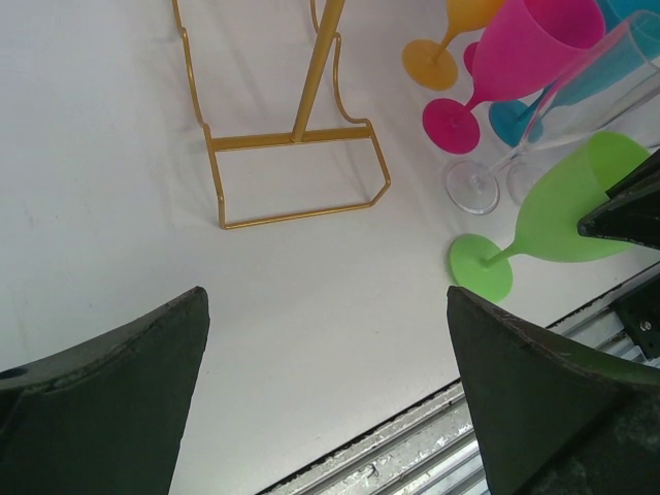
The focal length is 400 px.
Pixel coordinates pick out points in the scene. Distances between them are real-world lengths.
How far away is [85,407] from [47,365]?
14 mm

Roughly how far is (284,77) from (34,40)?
22.8cm

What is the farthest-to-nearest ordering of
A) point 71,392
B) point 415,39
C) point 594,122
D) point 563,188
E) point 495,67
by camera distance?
point 415,39 → point 495,67 → point 594,122 → point 563,188 → point 71,392

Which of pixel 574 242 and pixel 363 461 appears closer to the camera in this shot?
pixel 574 242

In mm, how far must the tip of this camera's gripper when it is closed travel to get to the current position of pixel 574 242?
215

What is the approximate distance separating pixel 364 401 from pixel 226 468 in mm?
120

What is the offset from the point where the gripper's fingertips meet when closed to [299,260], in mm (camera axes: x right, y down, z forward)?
(-28, -7, 216)

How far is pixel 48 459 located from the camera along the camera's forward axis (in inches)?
2.60

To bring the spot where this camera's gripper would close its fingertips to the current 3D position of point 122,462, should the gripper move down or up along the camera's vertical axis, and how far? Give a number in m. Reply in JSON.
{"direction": "down", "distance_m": 0.029}

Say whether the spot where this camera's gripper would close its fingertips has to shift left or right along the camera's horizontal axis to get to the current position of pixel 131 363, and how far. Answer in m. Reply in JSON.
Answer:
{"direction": "left", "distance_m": 0.044}

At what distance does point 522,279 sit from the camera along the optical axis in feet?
1.399

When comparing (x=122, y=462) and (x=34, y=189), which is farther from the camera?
(x=34, y=189)

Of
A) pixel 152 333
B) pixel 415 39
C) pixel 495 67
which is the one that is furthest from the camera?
pixel 415 39

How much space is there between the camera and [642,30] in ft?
0.888

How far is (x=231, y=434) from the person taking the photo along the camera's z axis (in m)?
0.307

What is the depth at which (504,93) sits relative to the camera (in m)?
0.370

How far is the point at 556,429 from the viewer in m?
0.078

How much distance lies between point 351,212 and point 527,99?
1.002ft

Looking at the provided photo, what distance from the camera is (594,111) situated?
0.296m

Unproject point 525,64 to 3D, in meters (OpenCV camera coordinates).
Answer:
(0.159, -0.152, 0.328)

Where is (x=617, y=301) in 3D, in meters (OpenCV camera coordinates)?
(0.319, 0.060, 0.445)

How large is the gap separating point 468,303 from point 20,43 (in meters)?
0.445

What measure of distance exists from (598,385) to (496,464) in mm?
54

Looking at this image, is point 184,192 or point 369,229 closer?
point 184,192

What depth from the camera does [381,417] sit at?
13.45 inches

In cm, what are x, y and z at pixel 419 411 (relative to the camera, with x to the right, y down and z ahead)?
(7.6, 14.4, 35.1)

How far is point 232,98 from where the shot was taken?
0.399 m
